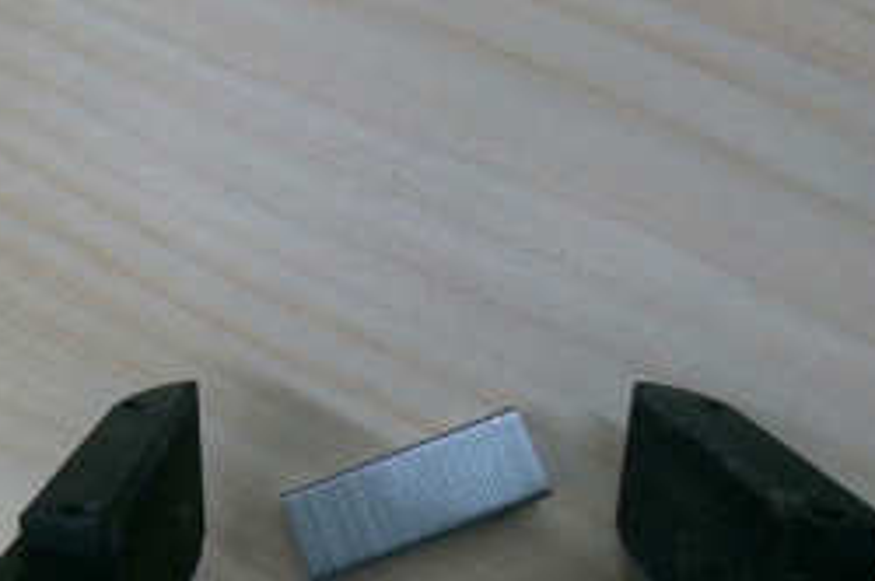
In this image, the depth of the staple strip near column 414, row 491 is roughly 3.9 in.
The staple strip near column 414, row 491 measures 0.5 in across.
The maximum extent of the staple strip near column 414, row 491 is roughly 1.3 in.
